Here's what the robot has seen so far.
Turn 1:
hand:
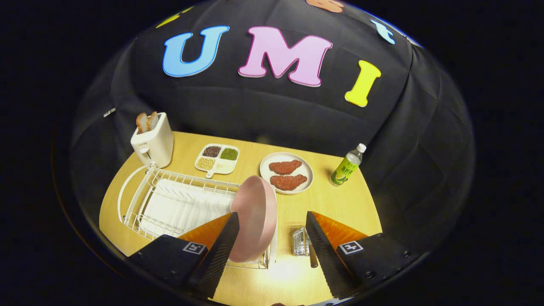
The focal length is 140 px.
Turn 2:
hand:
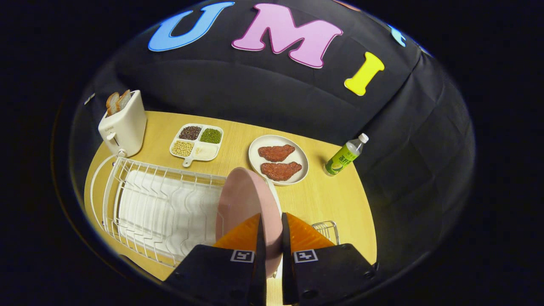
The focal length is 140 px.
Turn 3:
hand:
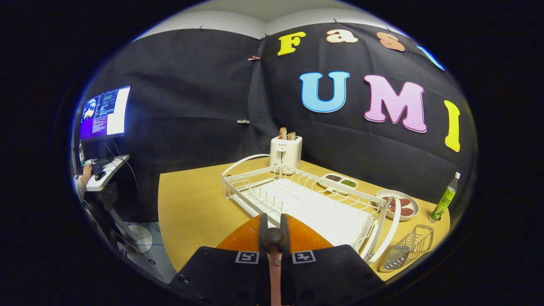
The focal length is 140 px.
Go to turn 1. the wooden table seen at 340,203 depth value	18in.
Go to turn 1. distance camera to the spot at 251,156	23in.
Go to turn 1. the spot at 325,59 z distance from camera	16in.
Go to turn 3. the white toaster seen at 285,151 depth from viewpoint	22in.
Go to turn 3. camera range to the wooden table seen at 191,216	11in.
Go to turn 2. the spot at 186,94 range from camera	17in.
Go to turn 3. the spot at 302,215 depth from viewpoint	13in.
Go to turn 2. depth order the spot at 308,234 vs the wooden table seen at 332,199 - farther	The wooden table seen at 332,199.
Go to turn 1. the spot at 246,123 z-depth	25in.
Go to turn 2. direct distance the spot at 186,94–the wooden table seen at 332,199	28in.
